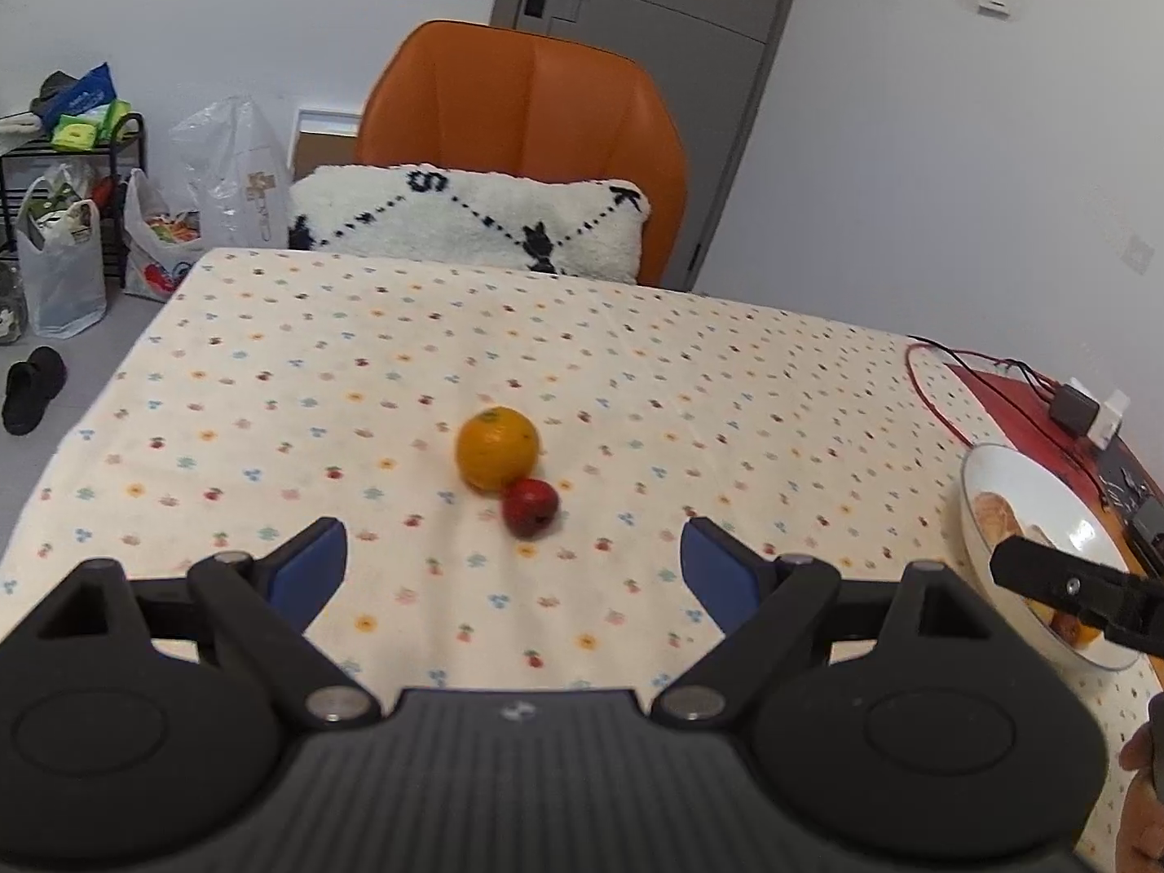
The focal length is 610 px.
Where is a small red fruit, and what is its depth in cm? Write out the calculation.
Location: (531, 501)
Opposite edges: (505, 523), (552, 488)
Size in pixels = √((552 - 505)² + (523 - 488)²) = 59 px
Actual size ≈ 2.5 cm
Depth = focal length · actual size / size in pixels = 610 · 2.5 / 59 = 25.8 cm
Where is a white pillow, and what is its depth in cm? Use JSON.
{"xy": [403, 211], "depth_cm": 68.2}
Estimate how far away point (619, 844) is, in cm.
4.0
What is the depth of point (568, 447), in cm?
31.4
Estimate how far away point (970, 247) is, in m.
0.95
